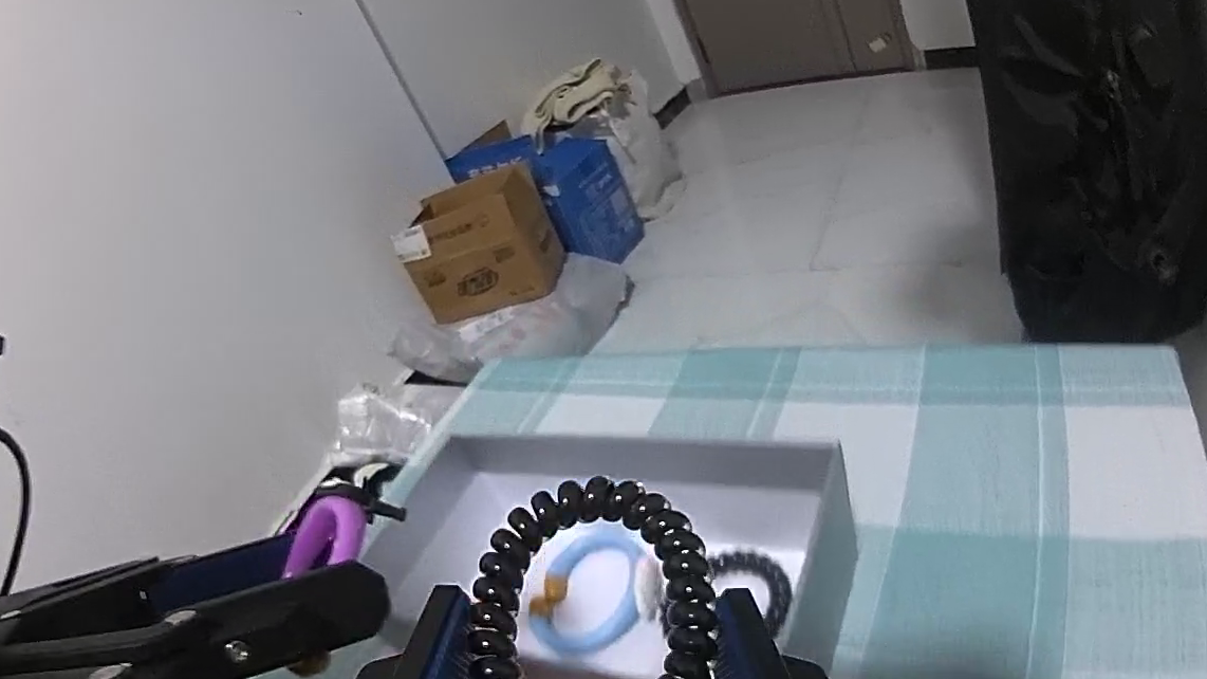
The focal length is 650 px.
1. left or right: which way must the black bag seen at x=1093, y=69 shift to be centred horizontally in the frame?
left
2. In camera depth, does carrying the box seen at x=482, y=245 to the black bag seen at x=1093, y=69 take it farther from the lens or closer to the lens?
closer
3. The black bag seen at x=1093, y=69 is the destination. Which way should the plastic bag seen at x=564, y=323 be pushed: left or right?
right
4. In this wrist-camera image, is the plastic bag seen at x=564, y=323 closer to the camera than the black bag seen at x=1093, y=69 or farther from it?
farther
